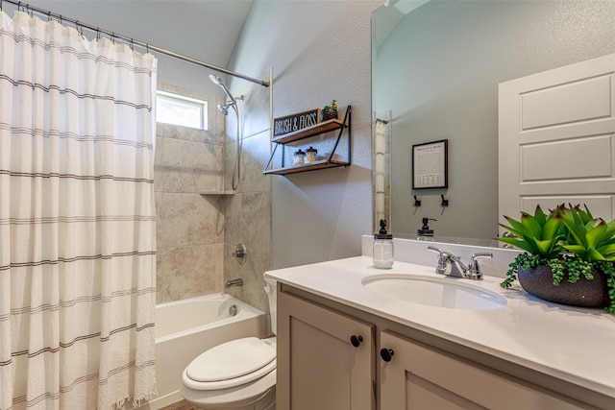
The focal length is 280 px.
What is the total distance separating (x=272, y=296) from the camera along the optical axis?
1.74 m

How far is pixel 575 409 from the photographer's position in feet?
1.43

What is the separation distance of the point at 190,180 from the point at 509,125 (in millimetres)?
2277

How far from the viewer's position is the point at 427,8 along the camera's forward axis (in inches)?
49.8

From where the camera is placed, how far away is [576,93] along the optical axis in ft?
2.90

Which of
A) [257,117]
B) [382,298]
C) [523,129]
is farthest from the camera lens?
[257,117]

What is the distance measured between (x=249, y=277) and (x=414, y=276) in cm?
152

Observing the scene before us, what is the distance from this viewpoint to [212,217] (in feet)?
8.48

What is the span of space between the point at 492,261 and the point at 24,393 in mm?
2090

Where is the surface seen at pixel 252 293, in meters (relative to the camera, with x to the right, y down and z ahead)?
(-0.43, 0.69, 2.22)

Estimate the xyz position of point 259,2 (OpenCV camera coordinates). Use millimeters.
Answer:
(-365, -1554, 2170)

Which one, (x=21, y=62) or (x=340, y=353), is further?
(x=21, y=62)

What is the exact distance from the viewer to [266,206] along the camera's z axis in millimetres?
2072

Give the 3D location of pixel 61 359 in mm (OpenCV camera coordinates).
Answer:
(-1183, 742, 1358)

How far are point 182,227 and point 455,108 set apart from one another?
2.18 meters

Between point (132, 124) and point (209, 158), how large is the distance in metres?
1.03

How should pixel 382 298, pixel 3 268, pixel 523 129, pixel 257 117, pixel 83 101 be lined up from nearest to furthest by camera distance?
1. pixel 382 298
2. pixel 523 129
3. pixel 3 268
4. pixel 83 101
5. pixel 257 117

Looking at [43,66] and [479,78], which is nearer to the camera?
[479,78]

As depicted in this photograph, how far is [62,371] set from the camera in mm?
1354

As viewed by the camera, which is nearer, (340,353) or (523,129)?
(340,353)

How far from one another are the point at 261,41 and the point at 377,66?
3.86 ft

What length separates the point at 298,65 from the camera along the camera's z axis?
1812mm

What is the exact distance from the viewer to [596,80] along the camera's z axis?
0.85m
